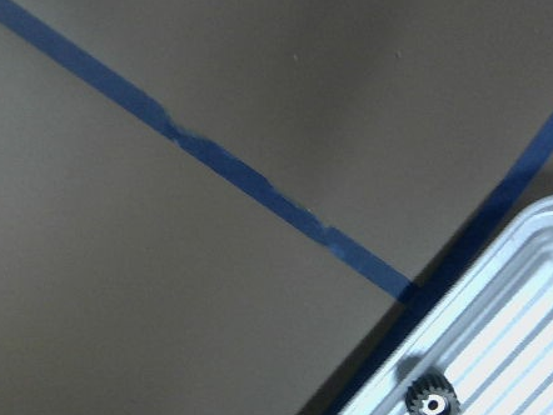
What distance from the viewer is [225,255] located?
244 mm

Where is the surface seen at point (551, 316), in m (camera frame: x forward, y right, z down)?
(0.237, 0.115, 0.046)

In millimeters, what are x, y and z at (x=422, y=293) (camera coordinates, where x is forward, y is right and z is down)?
(241, 61, 36)

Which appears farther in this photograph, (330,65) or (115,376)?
(115,376)

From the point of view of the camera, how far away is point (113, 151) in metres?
0.24

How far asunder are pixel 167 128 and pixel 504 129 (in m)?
0.14

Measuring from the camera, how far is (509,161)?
0.761 feet

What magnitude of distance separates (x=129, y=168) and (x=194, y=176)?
27 mm

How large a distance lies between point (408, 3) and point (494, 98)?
5.0 cm

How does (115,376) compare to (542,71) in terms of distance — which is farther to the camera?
(115,376)

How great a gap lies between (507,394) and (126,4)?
22.4 cm

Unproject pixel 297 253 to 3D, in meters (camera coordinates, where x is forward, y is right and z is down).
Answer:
(0.242, 0.009, 0.019)

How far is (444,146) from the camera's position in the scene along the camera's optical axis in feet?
0.76

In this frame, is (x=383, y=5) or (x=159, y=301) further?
(x=159, y=301)

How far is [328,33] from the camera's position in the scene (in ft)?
0.76

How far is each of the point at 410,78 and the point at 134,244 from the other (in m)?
0.13

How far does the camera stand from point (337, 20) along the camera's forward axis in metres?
0.23

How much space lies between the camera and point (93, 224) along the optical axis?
0.810 ft

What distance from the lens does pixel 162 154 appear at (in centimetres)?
24.1

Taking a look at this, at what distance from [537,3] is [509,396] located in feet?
0.53

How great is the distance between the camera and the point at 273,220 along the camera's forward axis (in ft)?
0.79
